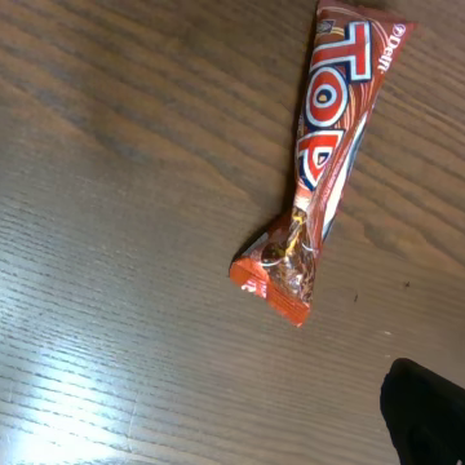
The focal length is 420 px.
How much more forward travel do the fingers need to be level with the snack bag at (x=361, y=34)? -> 16.7 centimetres
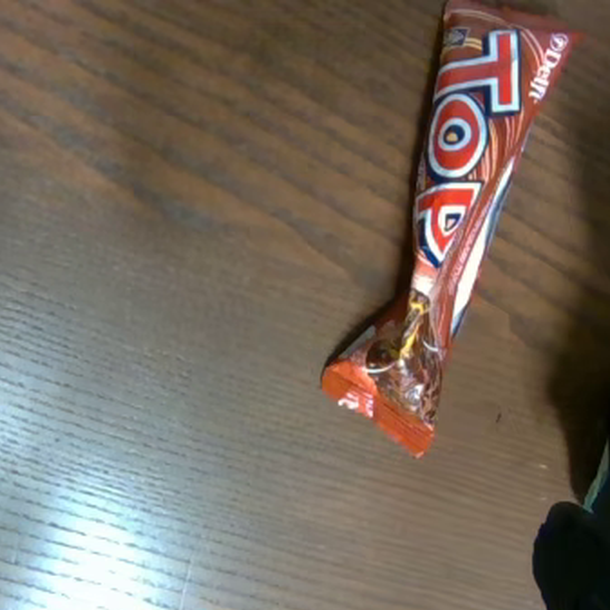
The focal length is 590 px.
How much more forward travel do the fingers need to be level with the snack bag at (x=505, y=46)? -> 16.8 centimetres
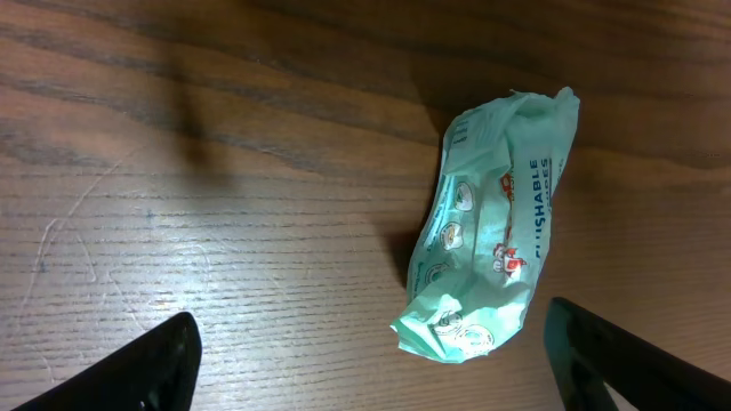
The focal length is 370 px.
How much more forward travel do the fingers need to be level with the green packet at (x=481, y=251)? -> 5.1 centimetres
